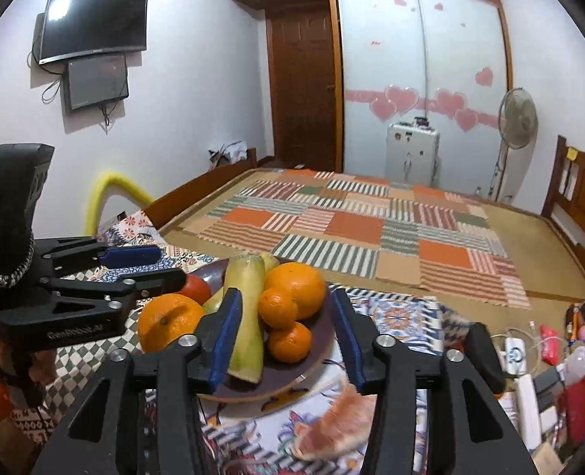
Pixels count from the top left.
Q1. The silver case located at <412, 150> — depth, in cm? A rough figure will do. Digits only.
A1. 141

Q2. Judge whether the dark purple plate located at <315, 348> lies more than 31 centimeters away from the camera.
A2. no

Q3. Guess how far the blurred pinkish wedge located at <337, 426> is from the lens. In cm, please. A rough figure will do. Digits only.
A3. 13

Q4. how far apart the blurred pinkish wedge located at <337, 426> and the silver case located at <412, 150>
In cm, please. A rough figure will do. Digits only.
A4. 166

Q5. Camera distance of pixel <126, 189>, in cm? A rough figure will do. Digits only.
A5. 118

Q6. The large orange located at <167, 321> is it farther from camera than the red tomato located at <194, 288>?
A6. no

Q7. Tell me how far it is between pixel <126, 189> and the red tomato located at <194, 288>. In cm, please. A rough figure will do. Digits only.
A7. 136

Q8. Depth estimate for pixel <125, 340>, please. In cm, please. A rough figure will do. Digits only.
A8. 21

